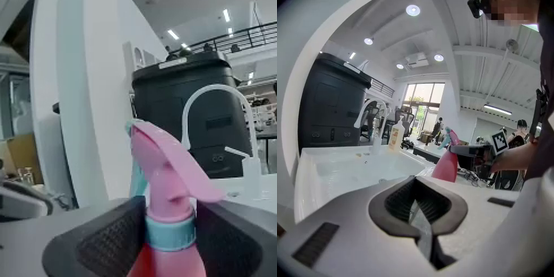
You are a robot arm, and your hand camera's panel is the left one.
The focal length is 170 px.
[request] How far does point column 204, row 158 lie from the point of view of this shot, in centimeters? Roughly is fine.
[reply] 75 cm
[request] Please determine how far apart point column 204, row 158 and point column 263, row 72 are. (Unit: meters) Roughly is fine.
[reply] 6.03 m
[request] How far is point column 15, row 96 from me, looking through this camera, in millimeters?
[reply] 1940 mm
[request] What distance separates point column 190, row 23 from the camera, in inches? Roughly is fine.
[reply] 203 in
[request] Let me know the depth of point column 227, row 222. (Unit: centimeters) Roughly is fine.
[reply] 7 cm
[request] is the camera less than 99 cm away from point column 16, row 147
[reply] no
